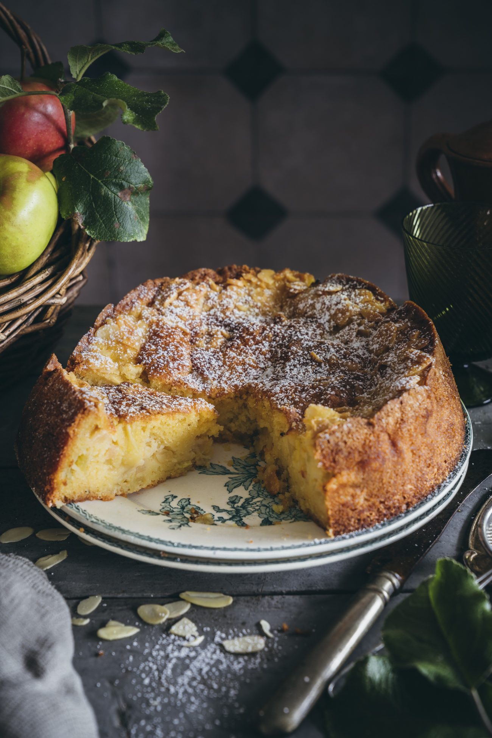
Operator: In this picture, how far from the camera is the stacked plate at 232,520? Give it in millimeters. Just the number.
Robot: 487
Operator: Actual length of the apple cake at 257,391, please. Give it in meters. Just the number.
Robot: 0.222
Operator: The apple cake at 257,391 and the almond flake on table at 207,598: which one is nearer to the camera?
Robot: almond flake on table
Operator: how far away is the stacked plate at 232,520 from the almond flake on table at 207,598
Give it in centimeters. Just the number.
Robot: 4.3
